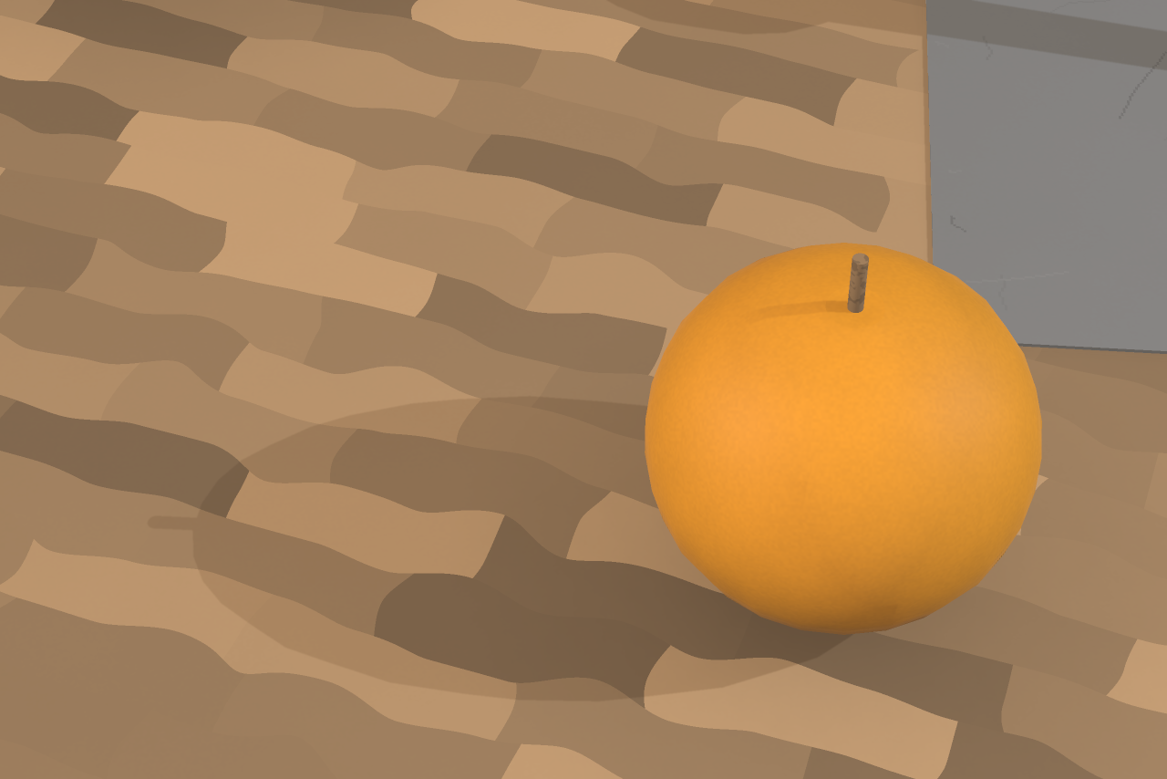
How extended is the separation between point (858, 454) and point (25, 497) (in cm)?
15.2

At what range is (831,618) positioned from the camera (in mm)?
378

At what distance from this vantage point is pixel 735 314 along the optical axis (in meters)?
0.377

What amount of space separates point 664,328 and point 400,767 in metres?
0.107

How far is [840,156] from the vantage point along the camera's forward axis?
0.485 meters

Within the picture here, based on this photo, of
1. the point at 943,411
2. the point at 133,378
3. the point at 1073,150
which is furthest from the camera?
the point at 1073,150

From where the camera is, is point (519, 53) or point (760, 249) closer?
point (760, 249)

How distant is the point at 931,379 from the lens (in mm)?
366

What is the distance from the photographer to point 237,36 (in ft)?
1.683

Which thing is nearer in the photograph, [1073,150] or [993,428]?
[993,428]

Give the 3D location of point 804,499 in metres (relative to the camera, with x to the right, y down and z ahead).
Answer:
(0.033, 0.016, 0.364)

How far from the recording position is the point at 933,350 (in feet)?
1.207

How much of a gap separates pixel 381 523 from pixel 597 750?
0.060 metres

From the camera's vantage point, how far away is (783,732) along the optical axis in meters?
0.389

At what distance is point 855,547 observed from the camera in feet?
1.199

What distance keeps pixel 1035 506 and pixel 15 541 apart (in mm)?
176

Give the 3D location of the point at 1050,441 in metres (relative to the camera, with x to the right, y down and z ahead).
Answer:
(0.083, 0.009, 0.432)

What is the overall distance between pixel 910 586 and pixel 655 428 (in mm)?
47

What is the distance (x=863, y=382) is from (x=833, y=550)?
1.01 inches

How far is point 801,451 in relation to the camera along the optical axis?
36.3cm

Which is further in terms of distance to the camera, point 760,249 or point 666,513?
point 760,249

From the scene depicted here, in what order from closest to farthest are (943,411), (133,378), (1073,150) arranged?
1. (943,411)
2. (133,378)
3. (1073,150)

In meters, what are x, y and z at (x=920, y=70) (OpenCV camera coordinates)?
(0.070, -0.066, 0.504)
